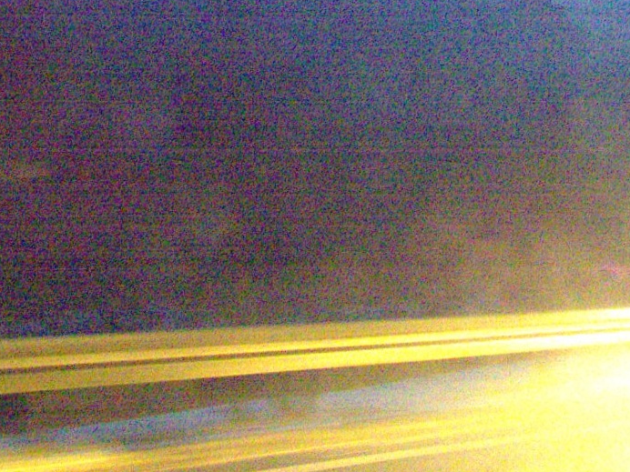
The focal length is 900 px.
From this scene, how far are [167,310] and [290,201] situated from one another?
118 feet

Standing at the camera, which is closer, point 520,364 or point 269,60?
point 520,364

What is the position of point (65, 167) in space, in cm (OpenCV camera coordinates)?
(-915, -242, 3296)

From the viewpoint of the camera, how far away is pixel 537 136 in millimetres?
58644

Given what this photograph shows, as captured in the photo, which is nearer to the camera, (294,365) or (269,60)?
(294,365)

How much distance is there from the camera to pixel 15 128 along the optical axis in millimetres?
31999

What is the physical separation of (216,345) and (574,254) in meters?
54.7

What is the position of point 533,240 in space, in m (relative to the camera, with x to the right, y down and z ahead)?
(13.17, 0.24, 53.93)

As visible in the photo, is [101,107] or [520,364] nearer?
[520,364]

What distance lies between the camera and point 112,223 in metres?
35.8

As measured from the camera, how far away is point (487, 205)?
2164 inches

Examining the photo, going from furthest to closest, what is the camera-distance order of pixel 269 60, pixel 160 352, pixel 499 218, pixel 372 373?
pixel 499 218
pixel 269 60
pixel 372 373
pixel 160 352

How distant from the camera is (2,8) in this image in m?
33.1

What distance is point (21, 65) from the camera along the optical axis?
117 ft

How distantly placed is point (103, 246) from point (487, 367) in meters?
32.6

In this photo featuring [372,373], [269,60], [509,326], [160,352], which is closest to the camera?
[160,352]

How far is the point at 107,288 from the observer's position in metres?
38.9

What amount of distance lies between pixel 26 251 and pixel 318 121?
1829 cm

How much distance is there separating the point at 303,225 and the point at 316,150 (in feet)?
12.9

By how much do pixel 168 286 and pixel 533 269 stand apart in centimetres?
2589

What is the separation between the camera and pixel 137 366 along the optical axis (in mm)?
5561

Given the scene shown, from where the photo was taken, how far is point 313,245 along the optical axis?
154 ft

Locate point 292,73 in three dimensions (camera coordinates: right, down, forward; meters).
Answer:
(-0.94, -6.74, 38.38)
